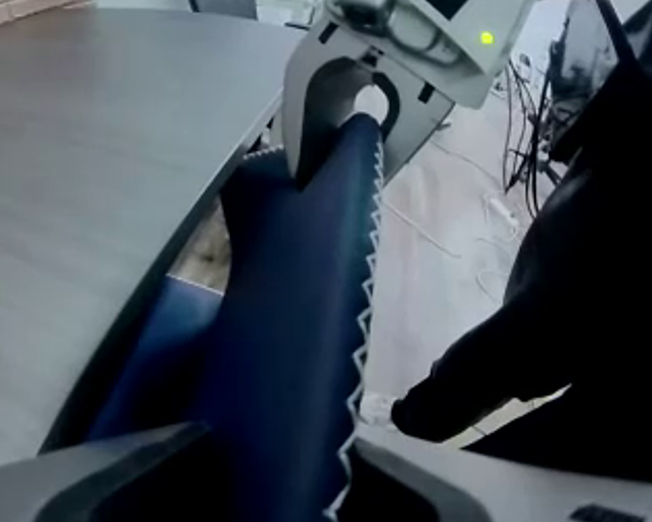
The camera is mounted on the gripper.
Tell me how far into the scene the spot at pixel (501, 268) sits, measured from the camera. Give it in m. 1.544 metres
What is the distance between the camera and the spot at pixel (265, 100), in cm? 30.9 centimetres
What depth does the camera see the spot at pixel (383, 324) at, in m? 1.129 metres
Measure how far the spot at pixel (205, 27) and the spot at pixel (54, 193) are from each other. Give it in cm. 53.2 centimetres
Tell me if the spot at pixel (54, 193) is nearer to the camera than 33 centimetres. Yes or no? Yes
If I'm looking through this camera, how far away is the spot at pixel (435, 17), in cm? 12.2 centimetres
